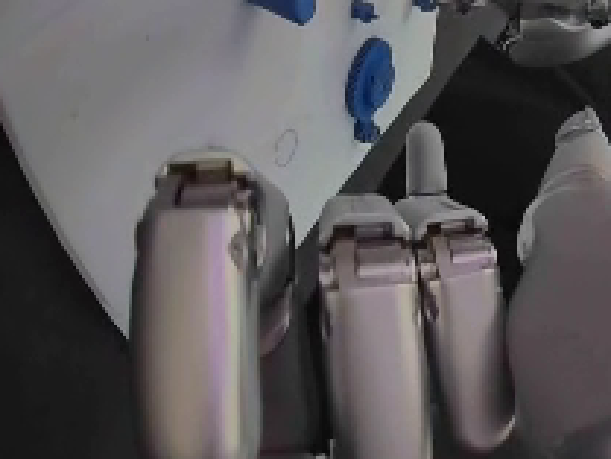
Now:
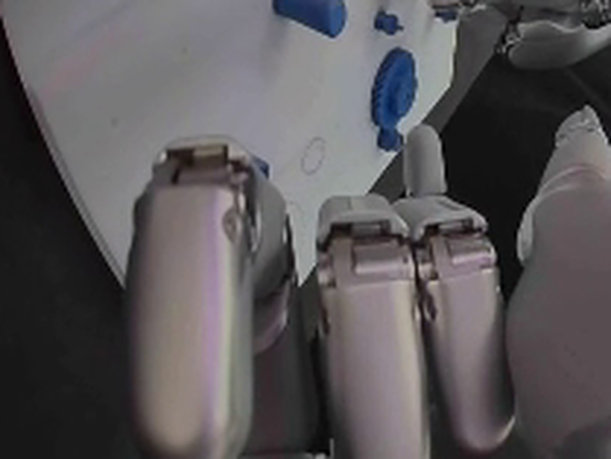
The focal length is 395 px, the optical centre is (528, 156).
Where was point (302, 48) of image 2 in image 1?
[272, 36]
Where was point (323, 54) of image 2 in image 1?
[294, 42]
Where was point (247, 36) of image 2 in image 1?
[214, 24]
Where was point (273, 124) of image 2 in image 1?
[242, 115]
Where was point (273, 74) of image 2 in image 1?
[242, 63]
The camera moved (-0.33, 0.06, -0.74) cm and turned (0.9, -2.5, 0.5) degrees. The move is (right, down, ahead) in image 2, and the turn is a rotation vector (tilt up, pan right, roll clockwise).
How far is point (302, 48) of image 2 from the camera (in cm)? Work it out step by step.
In image 1: (272, 36)
Lens distortion: too large to triangulate
Depth by eye: about 20.2 cm
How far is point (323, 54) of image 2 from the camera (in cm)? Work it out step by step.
In image 1: (294, 42)
Lens distortion: too large to triangulate
Depth by eye: about 22.4 cm
